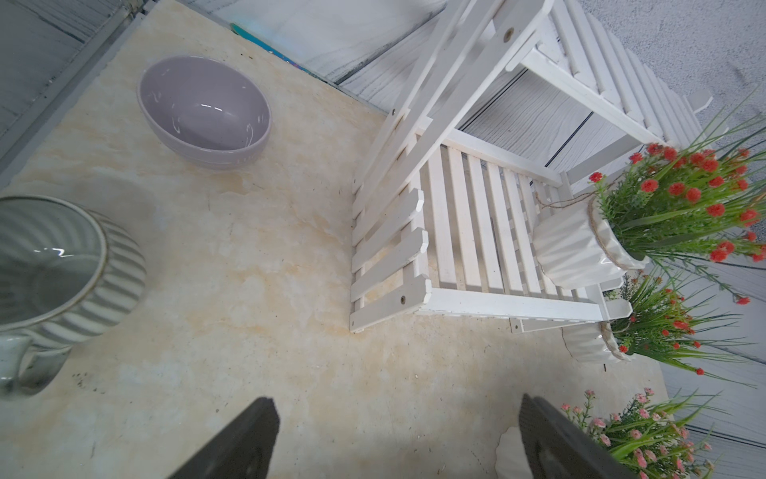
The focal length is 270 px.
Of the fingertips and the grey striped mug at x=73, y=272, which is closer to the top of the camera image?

The grey striped mug at x=73, y=272.

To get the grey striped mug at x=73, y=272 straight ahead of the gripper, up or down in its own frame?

down

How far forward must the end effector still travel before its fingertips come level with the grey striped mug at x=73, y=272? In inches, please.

5.3

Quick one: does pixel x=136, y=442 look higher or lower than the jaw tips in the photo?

Lower.

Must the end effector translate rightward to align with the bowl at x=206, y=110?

No.

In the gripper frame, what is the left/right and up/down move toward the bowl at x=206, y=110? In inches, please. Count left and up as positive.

8.5, 3.3

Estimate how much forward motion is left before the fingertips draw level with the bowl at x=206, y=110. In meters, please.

0.287

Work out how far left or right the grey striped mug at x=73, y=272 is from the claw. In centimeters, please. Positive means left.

27.1

